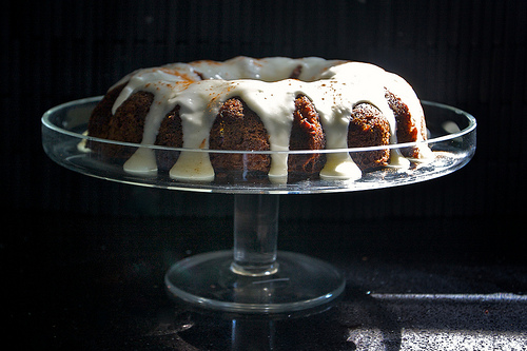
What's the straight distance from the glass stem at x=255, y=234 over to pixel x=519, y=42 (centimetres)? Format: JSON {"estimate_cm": 31.0}
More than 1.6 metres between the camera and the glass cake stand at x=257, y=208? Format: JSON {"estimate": false}
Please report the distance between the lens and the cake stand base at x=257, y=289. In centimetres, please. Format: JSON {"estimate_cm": 80.4}
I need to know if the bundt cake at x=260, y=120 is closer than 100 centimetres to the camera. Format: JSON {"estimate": true}
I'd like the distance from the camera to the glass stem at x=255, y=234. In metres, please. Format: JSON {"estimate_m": 0.823}
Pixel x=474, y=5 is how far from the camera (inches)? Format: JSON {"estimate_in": 37.2}
